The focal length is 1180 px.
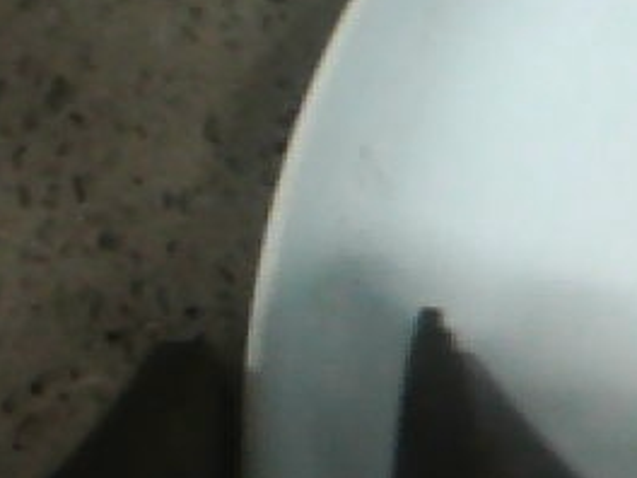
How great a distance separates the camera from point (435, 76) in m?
0.14

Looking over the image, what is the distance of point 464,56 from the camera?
0.14 m

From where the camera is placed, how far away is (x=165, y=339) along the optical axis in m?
0.13

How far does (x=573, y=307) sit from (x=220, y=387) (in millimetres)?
43

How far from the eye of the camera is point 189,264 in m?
0.13

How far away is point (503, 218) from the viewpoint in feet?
0.45

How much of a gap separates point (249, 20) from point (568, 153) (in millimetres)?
41

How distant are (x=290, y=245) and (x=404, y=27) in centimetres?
2.8

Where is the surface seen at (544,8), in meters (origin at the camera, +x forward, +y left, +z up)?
(0.139, -0.027, 0.027)

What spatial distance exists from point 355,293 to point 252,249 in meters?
0.01

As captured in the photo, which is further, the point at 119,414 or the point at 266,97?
the point at 266,97

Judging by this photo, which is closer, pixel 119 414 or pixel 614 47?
pixel 119 414

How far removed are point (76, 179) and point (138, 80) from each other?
0.51 inches

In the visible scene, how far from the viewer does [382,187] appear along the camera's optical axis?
0.13m

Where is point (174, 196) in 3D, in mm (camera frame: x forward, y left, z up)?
(131, 16, 5)

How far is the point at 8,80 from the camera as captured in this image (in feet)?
0.42

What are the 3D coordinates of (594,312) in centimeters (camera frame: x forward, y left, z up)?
(14.0, -3.2, -0.9)

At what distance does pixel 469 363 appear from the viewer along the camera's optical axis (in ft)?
0.40

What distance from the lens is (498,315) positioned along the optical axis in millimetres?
137

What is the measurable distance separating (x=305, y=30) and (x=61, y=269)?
0.04 metres

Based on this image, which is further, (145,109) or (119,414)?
(145,109)
